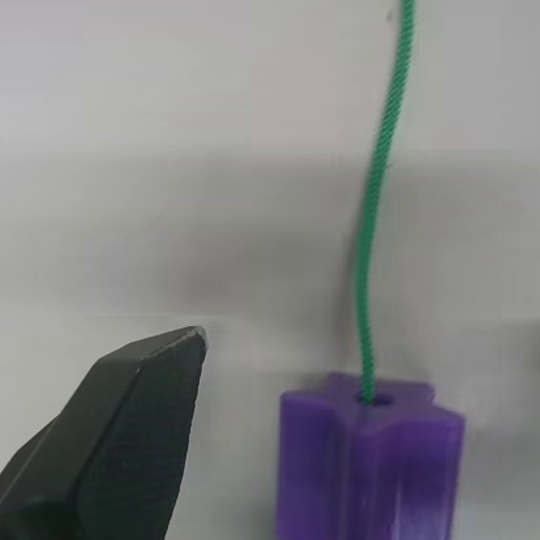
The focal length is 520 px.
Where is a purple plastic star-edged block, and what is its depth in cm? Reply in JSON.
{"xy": [368, 471], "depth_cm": 8.1}
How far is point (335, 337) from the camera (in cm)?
10.6
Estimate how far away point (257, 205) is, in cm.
10.6
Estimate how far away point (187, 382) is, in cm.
9.1
